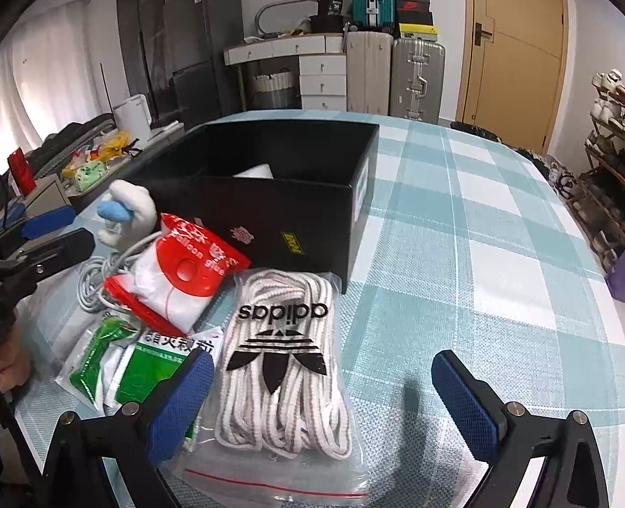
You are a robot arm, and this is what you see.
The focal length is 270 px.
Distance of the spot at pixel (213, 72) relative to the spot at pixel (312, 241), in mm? About 2331 mm.
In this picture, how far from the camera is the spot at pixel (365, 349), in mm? About 136 mm.
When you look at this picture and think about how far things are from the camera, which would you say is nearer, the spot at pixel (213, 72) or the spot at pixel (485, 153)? The spot at pixel (485, 153).
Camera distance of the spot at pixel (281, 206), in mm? About 134 mm.
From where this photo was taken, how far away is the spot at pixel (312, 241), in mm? About 145 mm.
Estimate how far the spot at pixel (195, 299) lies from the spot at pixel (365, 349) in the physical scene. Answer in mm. About 96 mm.
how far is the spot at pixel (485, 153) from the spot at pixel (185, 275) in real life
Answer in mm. About 465 mm.
